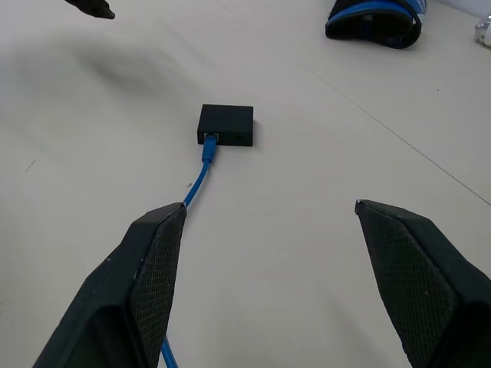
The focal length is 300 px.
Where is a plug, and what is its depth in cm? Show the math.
Position in the image: (229, 123)
Opposite edges: (199, 124), (253, 126)
Span in pixels = sqrt((253 - 199)**2 + (126 - 124)**2) = 54 px
Real span ~ 5.1 cm
Distance = focal length * real span / span in pixels = 300 * 5.1 / 54 = 28.3 cm
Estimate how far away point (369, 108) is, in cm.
34.9
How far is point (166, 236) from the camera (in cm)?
8.0
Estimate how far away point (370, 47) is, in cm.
45.0
